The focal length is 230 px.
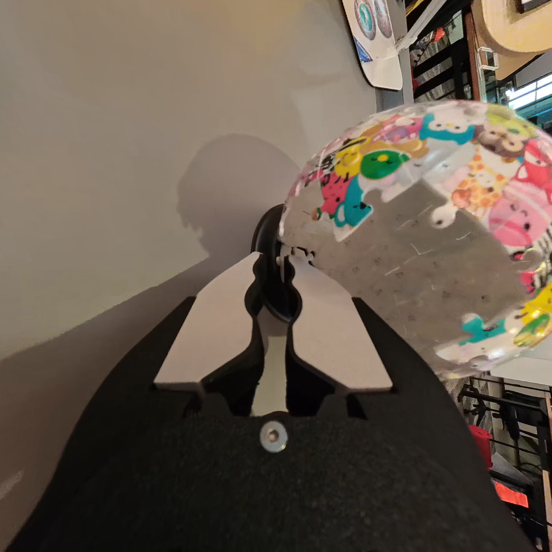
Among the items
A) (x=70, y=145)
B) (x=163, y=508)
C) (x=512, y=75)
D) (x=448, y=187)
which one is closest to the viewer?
(x=163, y=508)

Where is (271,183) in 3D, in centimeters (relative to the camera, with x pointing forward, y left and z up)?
(16.4, 0.3, 6.6)

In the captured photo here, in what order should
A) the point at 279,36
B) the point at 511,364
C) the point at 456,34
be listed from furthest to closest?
the point at 511,364 > the point at 456,34 > the point at 279,36

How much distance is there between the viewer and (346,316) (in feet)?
0.277

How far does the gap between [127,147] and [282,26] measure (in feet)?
0.590

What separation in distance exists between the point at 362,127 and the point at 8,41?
0.129 metres

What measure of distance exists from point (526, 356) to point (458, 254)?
6.555m

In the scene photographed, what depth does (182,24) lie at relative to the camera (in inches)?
4.99

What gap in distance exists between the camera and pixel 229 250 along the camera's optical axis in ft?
0.446

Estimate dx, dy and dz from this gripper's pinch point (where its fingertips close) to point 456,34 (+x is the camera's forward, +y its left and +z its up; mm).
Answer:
(2449, -2023, 2697)

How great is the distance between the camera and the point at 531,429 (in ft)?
10.373

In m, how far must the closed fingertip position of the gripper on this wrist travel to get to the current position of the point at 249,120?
0.096

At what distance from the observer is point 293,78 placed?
19.1cm

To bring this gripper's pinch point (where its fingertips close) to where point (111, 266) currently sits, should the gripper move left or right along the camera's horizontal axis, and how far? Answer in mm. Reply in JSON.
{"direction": "left", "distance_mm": 68}

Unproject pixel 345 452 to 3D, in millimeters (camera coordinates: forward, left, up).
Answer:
(47, -14, -36)

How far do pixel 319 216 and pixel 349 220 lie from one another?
1.2cm

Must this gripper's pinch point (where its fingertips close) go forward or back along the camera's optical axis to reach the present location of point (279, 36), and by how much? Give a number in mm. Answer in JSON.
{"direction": "forward", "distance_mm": 40}

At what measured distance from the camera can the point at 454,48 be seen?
1.837m

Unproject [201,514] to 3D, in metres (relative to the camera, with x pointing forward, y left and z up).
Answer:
(0.039, 0.012, -0.040)

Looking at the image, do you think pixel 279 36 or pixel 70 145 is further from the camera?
pixel 279 36

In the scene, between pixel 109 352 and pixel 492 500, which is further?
pixel 109 352

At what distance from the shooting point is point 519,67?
64.32 inches

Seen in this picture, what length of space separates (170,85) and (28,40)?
0.052 meters

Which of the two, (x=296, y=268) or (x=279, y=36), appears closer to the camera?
(x=296, y=268)

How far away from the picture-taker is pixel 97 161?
9.6 cm

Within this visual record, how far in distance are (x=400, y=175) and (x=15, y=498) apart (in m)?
0.158

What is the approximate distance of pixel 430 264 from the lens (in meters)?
0.069
